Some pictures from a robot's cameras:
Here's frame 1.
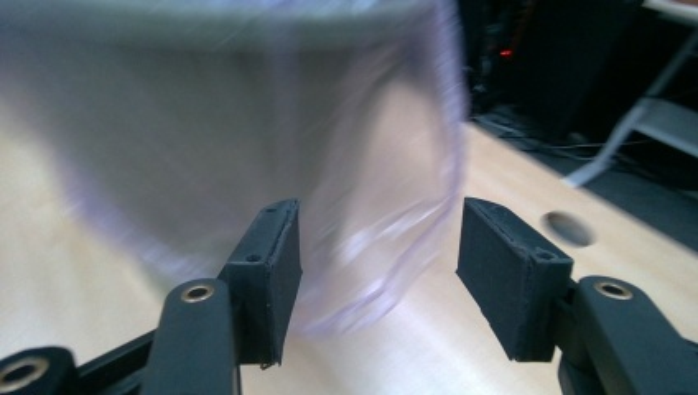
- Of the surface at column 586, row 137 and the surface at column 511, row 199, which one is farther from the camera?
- the surface at column 586, row 137
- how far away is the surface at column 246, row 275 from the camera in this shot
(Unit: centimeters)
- 6.6 centimetres
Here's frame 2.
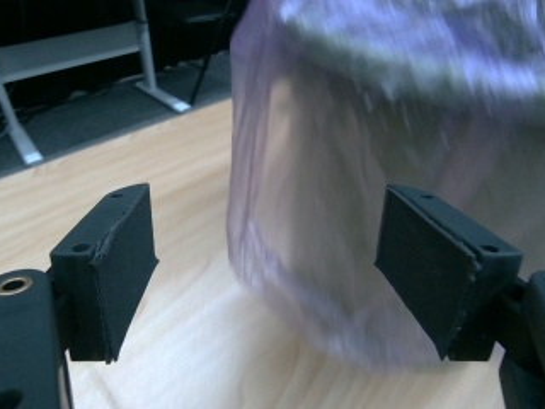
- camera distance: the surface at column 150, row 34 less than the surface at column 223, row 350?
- nope
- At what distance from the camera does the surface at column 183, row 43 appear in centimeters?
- 228.6 centimetres
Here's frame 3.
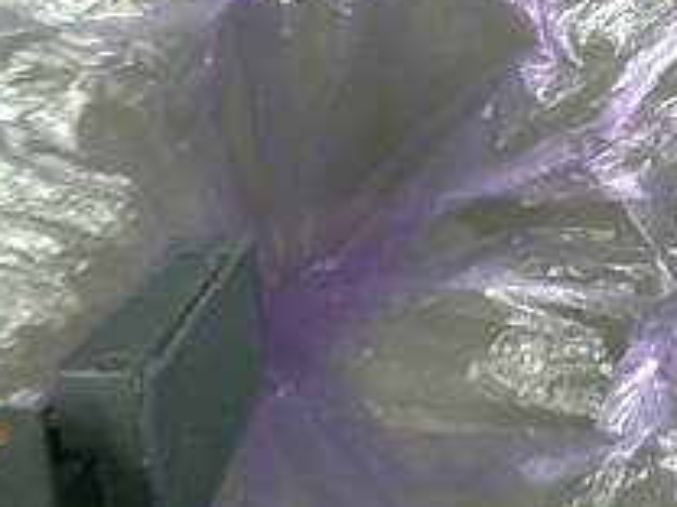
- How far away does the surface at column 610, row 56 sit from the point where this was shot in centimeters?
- 16.4 centimetres
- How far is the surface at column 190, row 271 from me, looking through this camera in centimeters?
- 8.9 centimetres
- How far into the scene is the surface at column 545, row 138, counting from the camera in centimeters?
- 17.3 centimetres
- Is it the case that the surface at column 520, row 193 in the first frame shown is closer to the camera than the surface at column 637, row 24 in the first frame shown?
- yep
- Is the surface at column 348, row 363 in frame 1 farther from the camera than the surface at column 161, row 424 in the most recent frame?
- yep
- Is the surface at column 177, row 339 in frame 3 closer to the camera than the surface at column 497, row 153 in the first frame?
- yep
